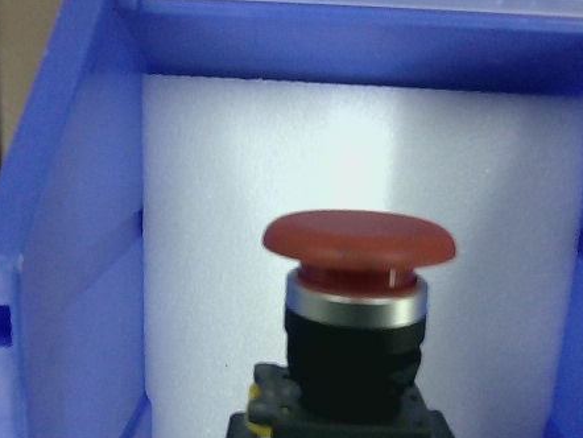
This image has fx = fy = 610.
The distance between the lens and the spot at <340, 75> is twenty-three centimetres.
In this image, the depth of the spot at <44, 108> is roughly sixteen centimetres.
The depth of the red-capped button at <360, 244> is thirteen centimetres.
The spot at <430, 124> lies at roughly twenty-four centimetres from the camera.
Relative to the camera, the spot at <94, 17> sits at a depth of eighteen centimetres.
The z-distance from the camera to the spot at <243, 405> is twenty-six centimetres.
